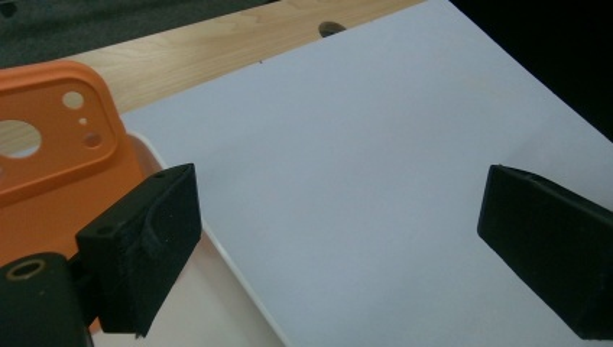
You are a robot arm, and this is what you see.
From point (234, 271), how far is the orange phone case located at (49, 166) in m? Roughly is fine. 0.14
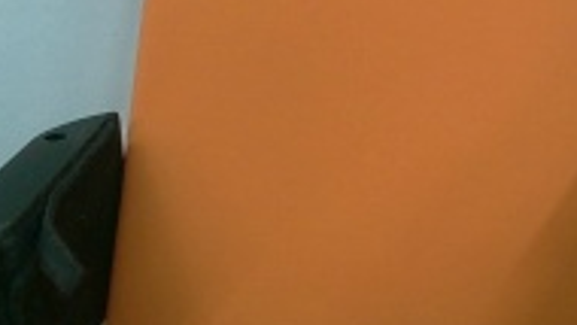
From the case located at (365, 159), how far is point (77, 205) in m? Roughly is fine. 0.04
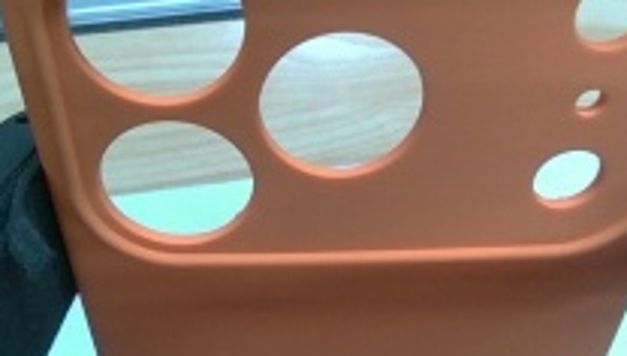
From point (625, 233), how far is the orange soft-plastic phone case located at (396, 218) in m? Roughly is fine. 0.03
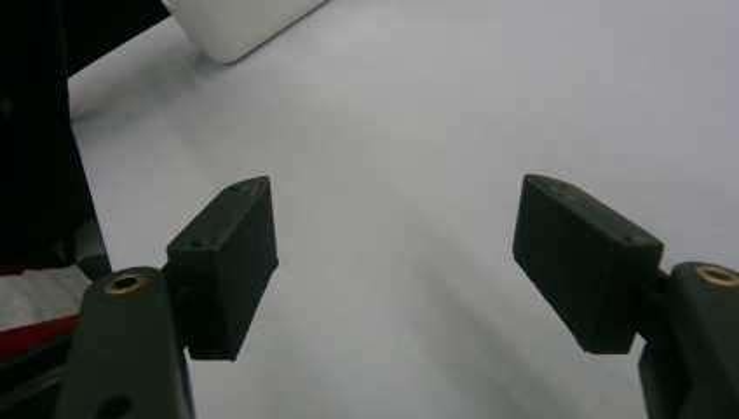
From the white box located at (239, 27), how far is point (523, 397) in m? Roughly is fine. 0.34
